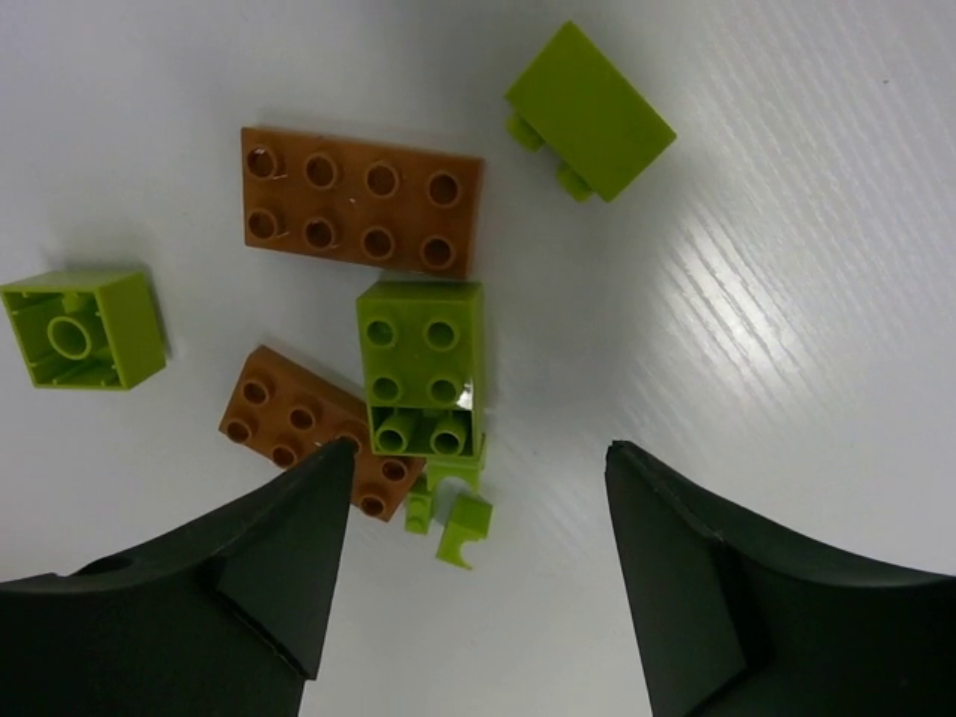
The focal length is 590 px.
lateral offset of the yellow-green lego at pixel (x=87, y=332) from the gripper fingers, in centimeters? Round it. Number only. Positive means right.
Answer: -11
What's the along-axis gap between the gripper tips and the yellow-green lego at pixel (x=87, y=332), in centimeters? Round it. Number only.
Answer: 4
